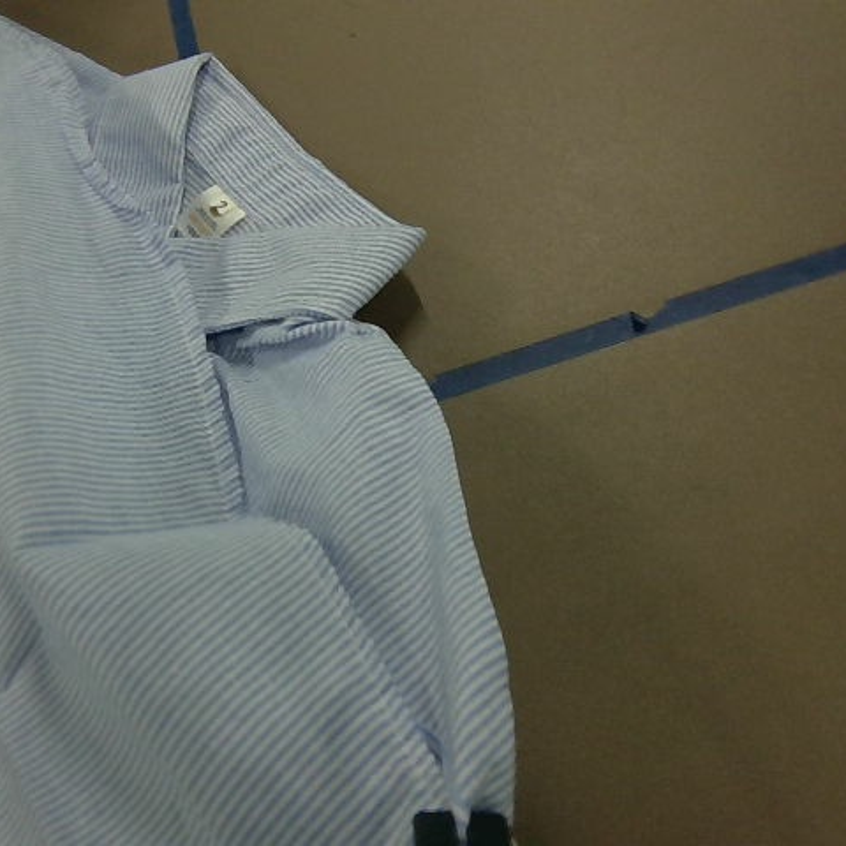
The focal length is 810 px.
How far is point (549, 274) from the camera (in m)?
0.283
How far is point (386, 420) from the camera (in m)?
0.232
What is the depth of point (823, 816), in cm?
19.6
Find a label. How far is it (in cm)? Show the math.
Location: (214, 212)
Endpoints: (188, 235), (231, 198)
Apparent span = sqrt((231 - 188)**2 + (235 - 198)**2) = 57 px
Real span ~ 2.2 cm
Distance = focal length * real span / apparent span = 810 * 2.2 / 57 = 31.3 cm
